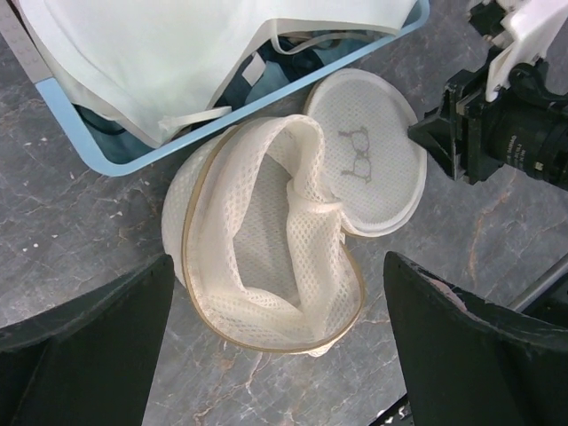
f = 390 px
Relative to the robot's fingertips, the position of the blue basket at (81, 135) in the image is higher.
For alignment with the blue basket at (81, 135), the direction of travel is left.
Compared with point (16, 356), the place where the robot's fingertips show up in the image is higher.
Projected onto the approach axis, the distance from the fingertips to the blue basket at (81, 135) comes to 9.1 cm.
